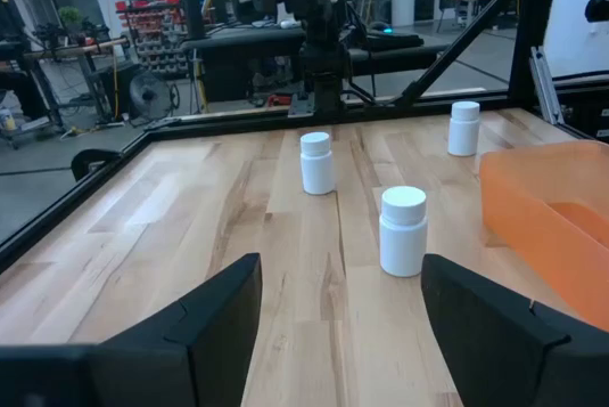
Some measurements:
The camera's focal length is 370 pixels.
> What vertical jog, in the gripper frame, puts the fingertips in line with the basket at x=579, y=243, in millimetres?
54 mm down
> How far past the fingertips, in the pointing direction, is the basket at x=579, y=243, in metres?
0.13 m
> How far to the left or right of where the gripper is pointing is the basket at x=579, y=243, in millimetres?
175 mm right
